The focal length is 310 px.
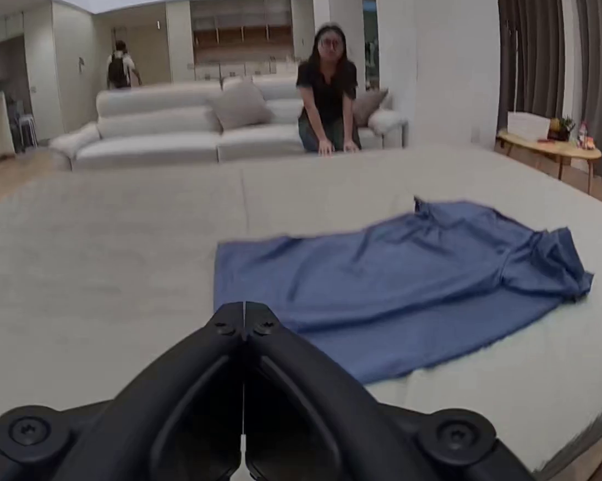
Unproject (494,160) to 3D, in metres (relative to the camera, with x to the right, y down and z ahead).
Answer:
(0.790, -0.272, 1.091)

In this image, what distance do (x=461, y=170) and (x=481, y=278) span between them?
64.5 centimetres

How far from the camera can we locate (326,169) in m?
1.022

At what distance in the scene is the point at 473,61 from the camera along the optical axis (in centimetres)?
179.7

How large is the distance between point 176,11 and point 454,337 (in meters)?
6.210

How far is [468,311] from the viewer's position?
0.429 metres

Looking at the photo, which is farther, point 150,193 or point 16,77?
point 16,77

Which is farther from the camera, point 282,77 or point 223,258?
point 282,77

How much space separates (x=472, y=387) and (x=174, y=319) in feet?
1.334

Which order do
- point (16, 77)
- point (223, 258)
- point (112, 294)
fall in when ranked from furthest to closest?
point (16, 77), point (223, 258), point (112, 294)

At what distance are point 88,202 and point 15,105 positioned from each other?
5.189 m

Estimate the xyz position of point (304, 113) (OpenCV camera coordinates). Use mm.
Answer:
(40, -844, 1978)

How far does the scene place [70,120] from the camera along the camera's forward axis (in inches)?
149.90

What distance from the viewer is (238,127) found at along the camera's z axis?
2280 millimetres

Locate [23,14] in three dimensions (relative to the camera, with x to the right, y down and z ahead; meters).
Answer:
(-4.201, -3.277, 2.516)

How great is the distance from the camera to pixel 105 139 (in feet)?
7.180

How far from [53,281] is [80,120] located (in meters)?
5.328

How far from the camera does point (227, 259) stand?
21.81 inches

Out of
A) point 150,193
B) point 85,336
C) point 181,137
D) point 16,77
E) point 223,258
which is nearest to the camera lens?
point 85,336

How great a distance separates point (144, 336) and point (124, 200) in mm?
539

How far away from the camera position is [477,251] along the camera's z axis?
0.549 metres

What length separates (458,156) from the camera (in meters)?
1.135

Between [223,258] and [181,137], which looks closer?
[223,258]
